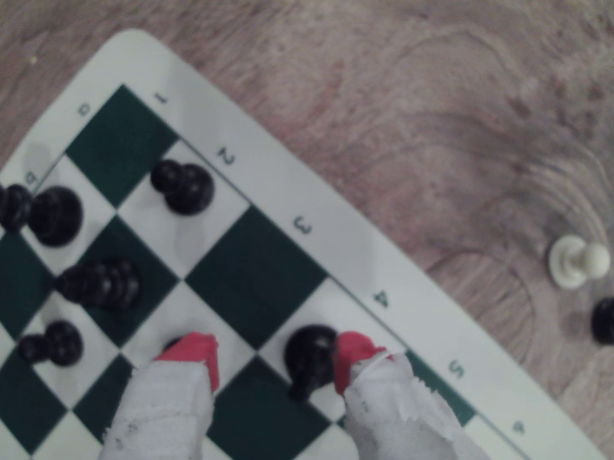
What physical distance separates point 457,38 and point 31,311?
0.20 metres

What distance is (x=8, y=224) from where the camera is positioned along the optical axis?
6.06 inches

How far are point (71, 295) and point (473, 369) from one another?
0.451 feet

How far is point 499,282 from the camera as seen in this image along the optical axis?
0.17 m

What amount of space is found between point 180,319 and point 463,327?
0.10 meters

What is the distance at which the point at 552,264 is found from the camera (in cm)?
17.1

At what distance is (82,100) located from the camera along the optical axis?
19.6 centimetres

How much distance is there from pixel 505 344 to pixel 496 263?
0.097 feet

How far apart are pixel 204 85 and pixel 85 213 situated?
0.07 m

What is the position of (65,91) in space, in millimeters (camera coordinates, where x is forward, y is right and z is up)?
(198, -103, 60)

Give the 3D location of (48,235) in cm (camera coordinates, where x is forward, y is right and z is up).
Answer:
(18.0, -9.8, -0.2)

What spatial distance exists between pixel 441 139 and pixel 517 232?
1.73 inches

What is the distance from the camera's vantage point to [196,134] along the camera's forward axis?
19.0 cm

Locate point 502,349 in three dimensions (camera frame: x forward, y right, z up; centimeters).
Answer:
(17.2, 7.0, -4.2)

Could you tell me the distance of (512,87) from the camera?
0.599 feet

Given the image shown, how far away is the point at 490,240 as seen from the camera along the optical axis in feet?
0.58

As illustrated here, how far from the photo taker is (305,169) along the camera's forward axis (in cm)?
18.5

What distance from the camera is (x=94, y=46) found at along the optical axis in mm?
200
